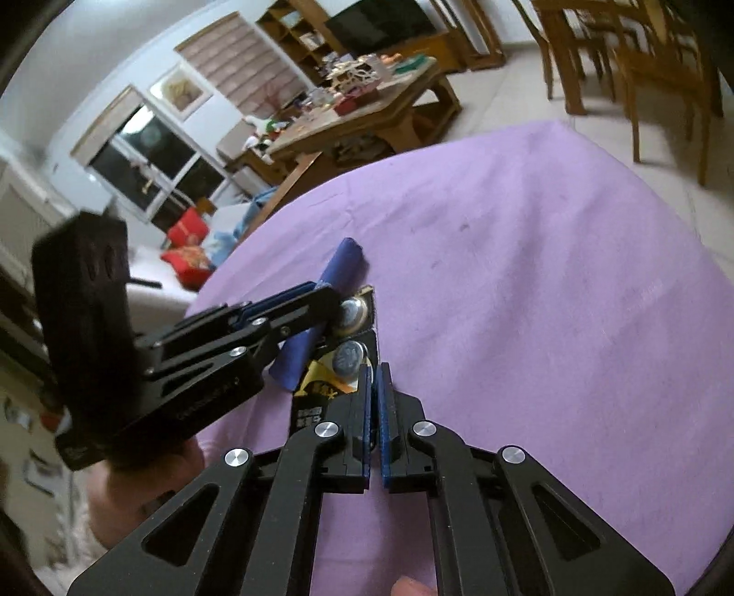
Query: What's the depth of the black battery card at <317, 394> in this frame in metres?
Result: 0.154 m
Query: What's the camera's distance to the point at <325, 385> in metres?
Result: 0.155 m
Query: how far away is the point at <584, 367> from the camera in this shot
Give it in metres.
Result: 0.090 m
Query: what is distance between the point at <325, 385> and the black battery card at <317, 394>
Give it in metres.
Result: 0.007 m
Query: How do the point at <358, 407> and the point at <232, 209> compare, which is closer to the camera?
Result: The point at <358, 407>
Query: For the point at <452, 123> and the point at <303, 72>, whose distance to the camera is larger?
Result: The point at <303, 72>
